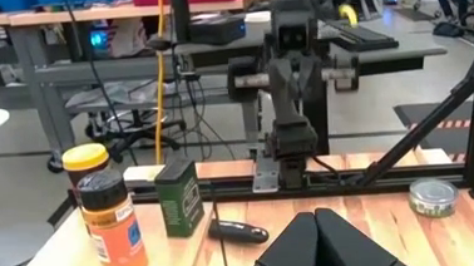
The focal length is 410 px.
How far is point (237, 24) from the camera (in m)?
1.204
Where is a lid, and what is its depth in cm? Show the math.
Position in the image: (84, 156)
Edges: (63, 164), (105, 150)
Size in pixels = √((105 − 63)² + (164 − 150)²) = 44 px
Actual size ≈ 4.8 cm
Depth = focal length × actual size ÷ size in pixels = 410 × 4.8 ÷ 44 = 44.7 cm
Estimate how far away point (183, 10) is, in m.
1.187
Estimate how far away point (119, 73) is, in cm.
223.2
